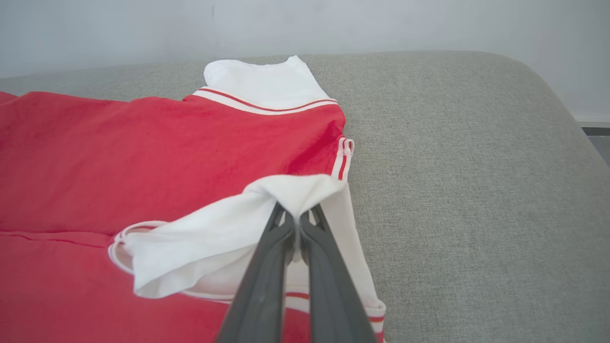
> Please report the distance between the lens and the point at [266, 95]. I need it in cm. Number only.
25.6
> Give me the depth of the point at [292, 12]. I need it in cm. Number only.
39.4
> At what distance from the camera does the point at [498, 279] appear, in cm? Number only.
16.4
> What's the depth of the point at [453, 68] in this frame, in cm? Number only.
29.0
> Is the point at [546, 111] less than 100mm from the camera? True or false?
False
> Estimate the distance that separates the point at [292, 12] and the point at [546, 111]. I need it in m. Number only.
0.394
